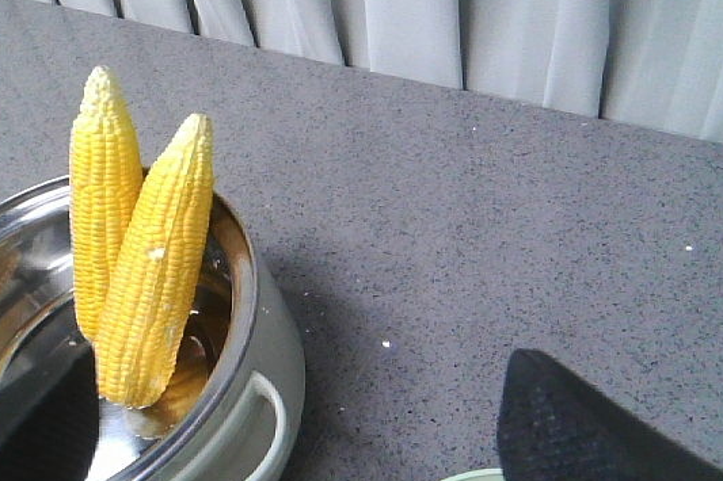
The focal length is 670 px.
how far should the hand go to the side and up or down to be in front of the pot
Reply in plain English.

Slide 5.3 cm left and 14.7 cm down.

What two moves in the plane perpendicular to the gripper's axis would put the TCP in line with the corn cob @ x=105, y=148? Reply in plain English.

It's 11.4 cm left and 2.5 cm down.

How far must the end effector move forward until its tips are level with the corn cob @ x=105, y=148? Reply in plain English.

Close to 28.1 cm.

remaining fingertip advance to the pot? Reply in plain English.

15.4 cm or so.

